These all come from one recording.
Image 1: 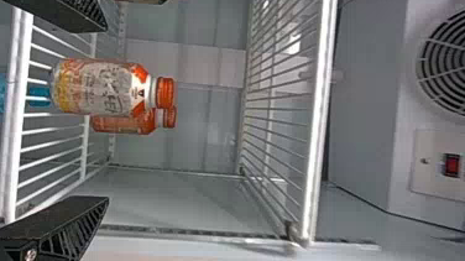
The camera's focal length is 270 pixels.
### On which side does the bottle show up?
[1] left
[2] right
1

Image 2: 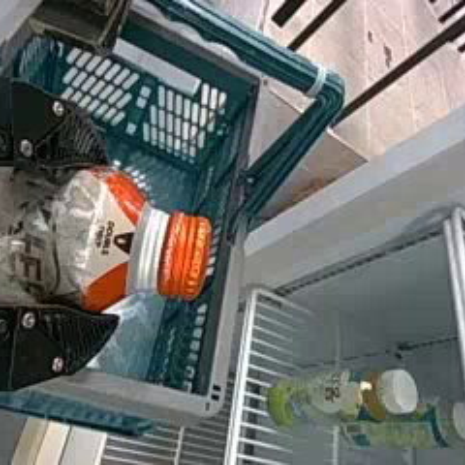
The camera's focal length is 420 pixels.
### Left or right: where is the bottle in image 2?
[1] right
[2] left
1

